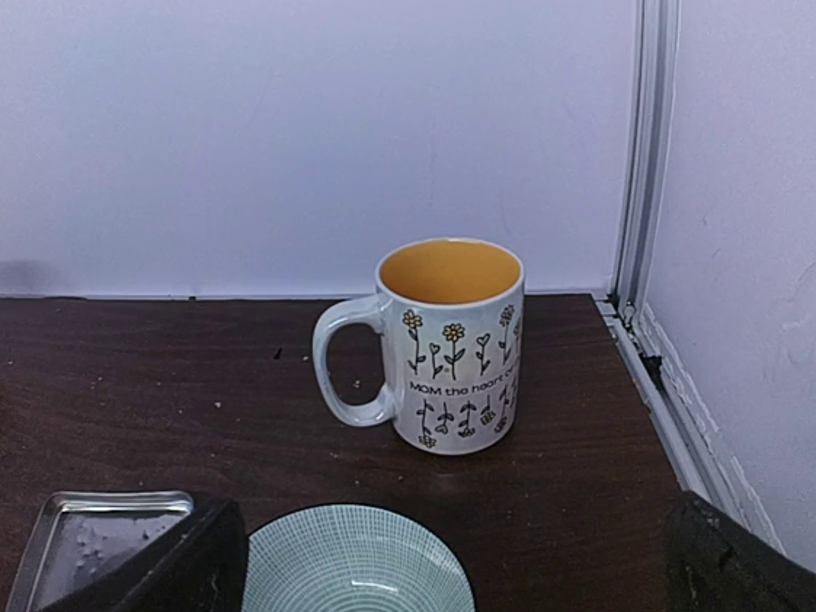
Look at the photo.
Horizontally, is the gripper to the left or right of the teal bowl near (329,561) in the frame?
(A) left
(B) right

B

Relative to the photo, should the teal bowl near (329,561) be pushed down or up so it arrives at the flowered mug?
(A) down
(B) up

B

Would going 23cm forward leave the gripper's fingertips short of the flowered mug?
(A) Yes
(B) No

B

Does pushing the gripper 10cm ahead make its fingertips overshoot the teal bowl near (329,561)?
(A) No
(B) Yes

B

